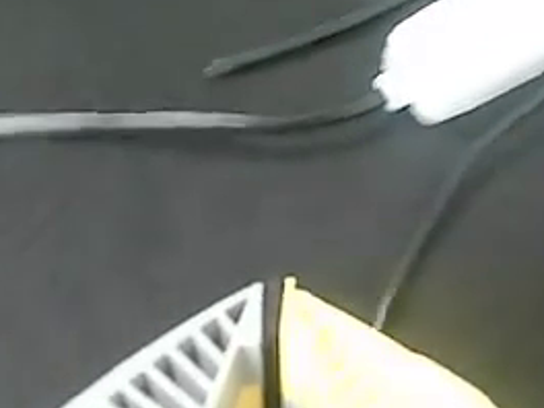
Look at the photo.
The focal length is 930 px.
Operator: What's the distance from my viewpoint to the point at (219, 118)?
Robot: 27.9 cm
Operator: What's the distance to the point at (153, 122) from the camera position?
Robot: 27.8 cm
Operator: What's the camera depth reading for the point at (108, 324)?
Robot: 25.1 cm
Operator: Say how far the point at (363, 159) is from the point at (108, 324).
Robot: 8.5 cm
